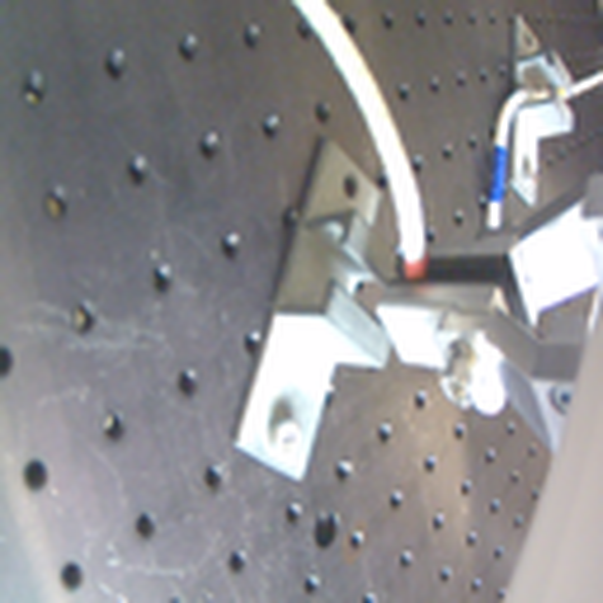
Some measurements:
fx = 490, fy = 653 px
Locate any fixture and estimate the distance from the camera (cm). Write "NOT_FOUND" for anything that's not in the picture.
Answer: (317,332), 15.1 centimetres
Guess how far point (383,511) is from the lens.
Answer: Point (383,511) sits about 19.3 centimetres away.
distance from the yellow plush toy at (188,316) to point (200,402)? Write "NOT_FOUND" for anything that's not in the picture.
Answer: NOT_FOUND
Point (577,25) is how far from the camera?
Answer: It's about 34.6 centimetres away.
